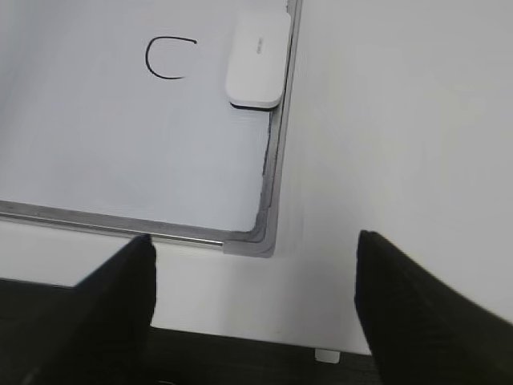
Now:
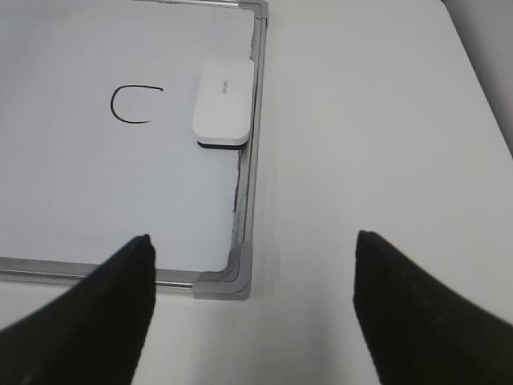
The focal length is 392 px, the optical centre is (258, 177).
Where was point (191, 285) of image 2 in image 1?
[222, 243]
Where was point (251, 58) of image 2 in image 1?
[287, 8]
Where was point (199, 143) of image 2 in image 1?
[231, 103]
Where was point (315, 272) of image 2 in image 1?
[335, 237]
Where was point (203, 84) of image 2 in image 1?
[237, 40]
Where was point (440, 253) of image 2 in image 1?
[458, 225]
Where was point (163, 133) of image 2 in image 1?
[197, 91]
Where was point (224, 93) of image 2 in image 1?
[258, 52]
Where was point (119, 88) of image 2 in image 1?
[154, 39]
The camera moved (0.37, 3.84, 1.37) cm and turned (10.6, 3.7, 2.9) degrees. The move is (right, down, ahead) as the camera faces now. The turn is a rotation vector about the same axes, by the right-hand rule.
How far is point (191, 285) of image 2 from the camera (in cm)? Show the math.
Same point in image 1: (222, 243)
Lens distortion: small
With the camera's turn undone = (222, 243) rotated by (-10.6, -3.7, -2.9) degrees = (199, 324)
Shift in y = 324 − 285 = 39 px
Pixels from centre = 324 − 177 = 147 px
Depth = (focal length × move down − pixels from centre × move ahead) ÷ shift = (392 × 3.84 − 147 × 1.37) ÷ 39 = (1505.28 − 201.39) ÷ 39 = 1303.89 ÷ 39 = 33.4 cm
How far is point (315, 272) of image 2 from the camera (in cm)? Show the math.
Same point in image 1: (335, 237)
Lens distortion: small
With the camera's turn undone = (335, 237) rotated by (-10.6, -3.7, -2.9) degrees = (317, 310)
Shift in y = 310 − 272 = 38 px
Pixels from centre = 310 − 177 = 133 px
Depth = (focal length × move down − pixels from centre × move ahead) ÷ shift = (392 × 3.84 − 133 × 1.37) ÷ 38 = (1505.28 − 182.21) ÷ 38 = 1323.07 ÷ 38 = 34.8 cm
